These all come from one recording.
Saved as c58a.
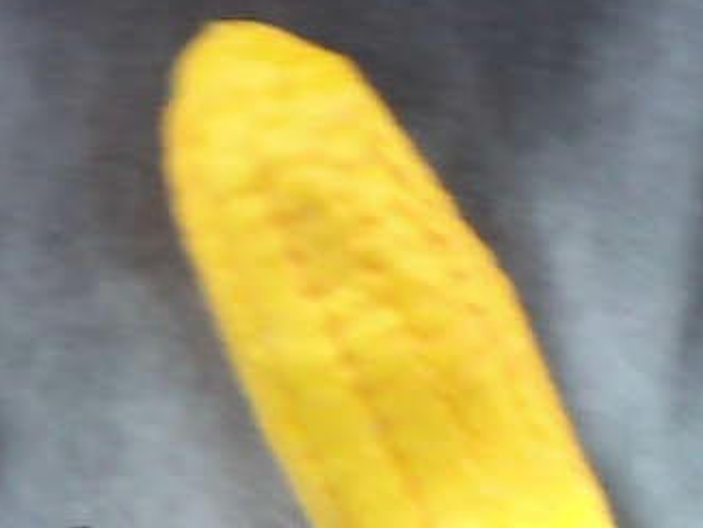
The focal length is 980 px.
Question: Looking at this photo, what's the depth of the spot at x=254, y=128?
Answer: ~4.7 inches

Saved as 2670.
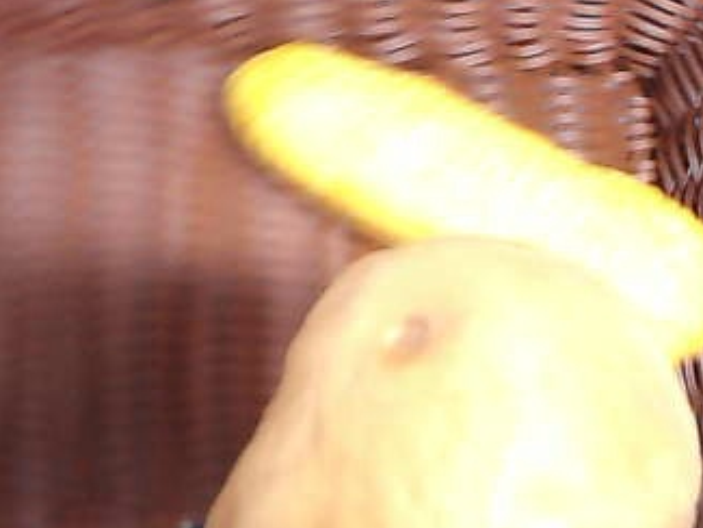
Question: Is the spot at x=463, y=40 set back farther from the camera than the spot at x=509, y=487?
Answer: yep

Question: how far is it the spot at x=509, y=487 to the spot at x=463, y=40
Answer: ~8.2 inches

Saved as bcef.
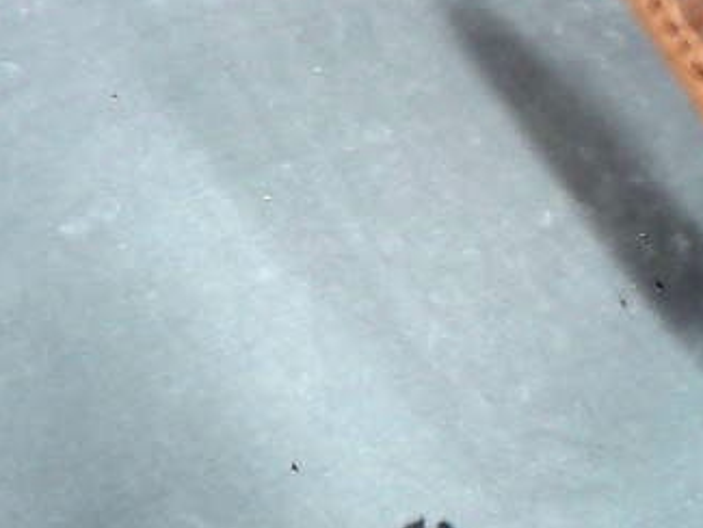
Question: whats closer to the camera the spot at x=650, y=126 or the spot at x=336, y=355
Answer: the spot at x=336, y=355

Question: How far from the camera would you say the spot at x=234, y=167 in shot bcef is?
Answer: ~21.2 inches

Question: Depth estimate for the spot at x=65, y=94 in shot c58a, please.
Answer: ~5.7 inches

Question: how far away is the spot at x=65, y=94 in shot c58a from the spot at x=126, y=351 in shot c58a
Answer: ~1.5 inches

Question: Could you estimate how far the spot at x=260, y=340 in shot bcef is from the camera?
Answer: ~18.7 inches

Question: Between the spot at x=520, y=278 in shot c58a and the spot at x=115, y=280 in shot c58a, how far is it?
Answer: ~2.5 inches

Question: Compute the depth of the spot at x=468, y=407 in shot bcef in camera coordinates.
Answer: ~18.1 inches

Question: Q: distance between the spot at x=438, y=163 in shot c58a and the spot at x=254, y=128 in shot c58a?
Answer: ~1.8 inches

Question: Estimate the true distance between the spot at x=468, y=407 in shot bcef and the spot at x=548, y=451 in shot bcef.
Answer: ~1.7 inches

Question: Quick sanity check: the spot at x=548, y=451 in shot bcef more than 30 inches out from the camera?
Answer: nope

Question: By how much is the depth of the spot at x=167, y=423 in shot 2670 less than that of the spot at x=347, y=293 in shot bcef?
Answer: 9.5 inches

